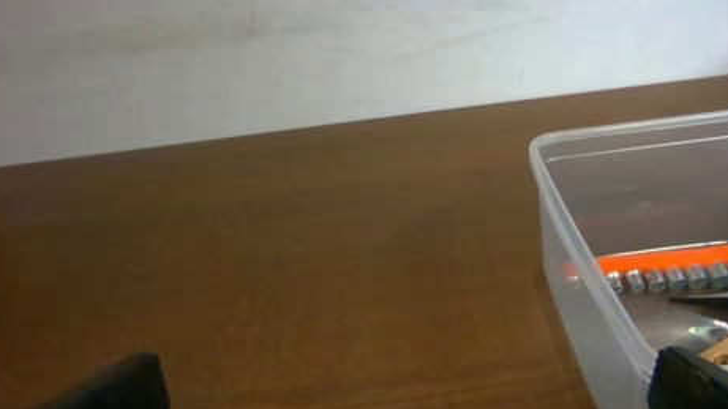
Q: Does the camera see the spot at <169, 108> at a greater distance than the bit strip @ <679, 261>? Write 1 for yes and 0 for no.
A: 1
Q: For this image, determine the depth of the spot at <239, 329>. I need it in inches.
A: 14.1in
Q: How much distance separates the camera from the spot at <280, 281> (inches)?
A: 15.5in
Q: Please tell me the depth of the spot at <580, 152> as seen from the camera. I need it in inches.
A: 11.9in
Q: Give me the depth of the spot at <588, 171>. I need it in inches.
A: 12.2in
